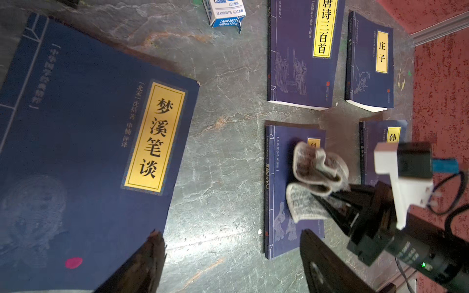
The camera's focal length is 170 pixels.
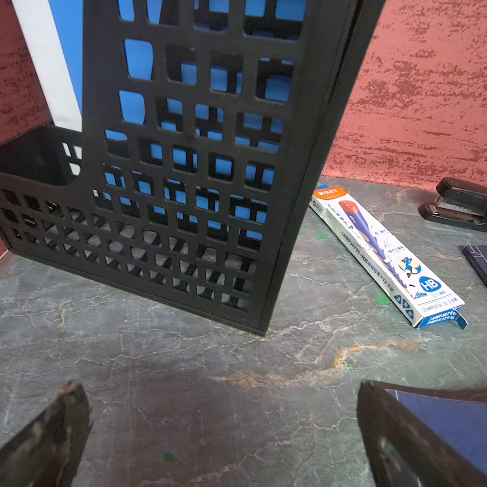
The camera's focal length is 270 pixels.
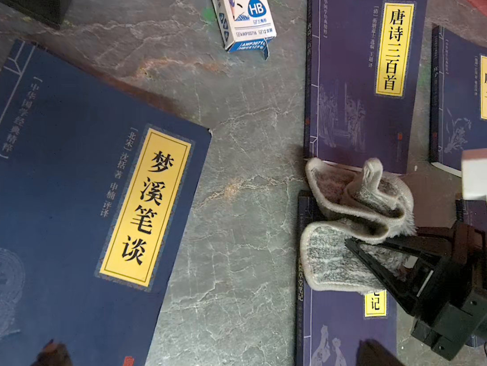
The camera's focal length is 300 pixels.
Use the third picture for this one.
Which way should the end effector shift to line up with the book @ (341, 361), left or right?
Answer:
Right.
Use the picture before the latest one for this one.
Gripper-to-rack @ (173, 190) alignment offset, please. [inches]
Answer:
Left 1.2 inches / up 1.5 inches.
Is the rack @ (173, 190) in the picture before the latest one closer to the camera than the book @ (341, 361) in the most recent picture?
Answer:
Yep.
